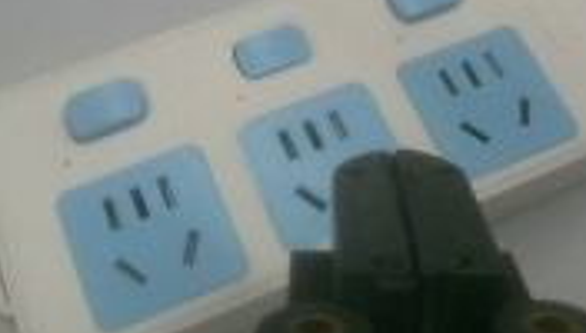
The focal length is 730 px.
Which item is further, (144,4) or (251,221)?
(144,4)

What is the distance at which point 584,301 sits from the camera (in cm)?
18.5

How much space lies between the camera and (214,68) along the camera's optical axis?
0.177m

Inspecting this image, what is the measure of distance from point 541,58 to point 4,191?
0.431ft

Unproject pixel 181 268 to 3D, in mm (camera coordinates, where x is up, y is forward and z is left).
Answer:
(-22, 158, 24)

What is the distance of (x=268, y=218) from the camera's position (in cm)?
16.2

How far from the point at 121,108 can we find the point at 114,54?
17mm

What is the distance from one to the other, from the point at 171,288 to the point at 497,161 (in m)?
0.079

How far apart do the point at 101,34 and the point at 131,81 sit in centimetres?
5.0

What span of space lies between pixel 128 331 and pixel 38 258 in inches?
1.01

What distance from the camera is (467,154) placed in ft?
0.551

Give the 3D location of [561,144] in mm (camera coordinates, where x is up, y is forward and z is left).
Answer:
(5, 169, -64)

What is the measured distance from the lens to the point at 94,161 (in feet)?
0.549

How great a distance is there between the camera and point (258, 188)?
16.5 cm

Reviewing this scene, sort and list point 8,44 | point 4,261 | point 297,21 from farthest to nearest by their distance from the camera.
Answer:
point 8,44 > point 297,21 > point 4,261

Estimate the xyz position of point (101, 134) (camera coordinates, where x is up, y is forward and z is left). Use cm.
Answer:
(0.7, 16.9, 4.4)

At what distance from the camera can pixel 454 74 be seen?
176 millimetres

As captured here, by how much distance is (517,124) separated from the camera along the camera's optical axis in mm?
171

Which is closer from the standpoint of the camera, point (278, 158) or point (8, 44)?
point (278, 158)

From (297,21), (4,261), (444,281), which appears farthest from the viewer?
(297,21)

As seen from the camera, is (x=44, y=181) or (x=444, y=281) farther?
(x=44, y=181)

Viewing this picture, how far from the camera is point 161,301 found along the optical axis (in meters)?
0.155

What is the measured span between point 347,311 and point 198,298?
0.276 feet
